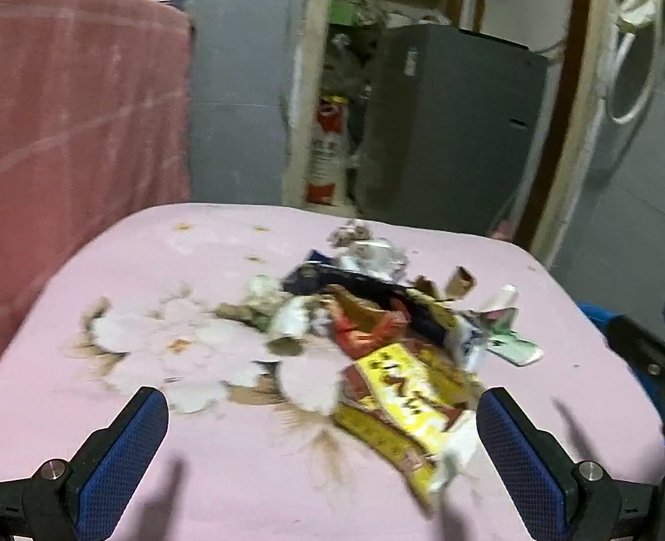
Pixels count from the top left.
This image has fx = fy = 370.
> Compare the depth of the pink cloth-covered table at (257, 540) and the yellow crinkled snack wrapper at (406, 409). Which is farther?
My answer is the yellow crinkled snack wrapper.
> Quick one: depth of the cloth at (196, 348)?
Close to 18.7 cm.
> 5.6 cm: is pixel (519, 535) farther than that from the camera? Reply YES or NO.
YES
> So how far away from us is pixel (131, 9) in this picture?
It's roughly 28.1 cm from the lens.
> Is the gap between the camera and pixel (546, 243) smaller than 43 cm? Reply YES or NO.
NO
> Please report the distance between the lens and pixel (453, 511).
Pixel (453, 511) sits about 12.4 cm away.
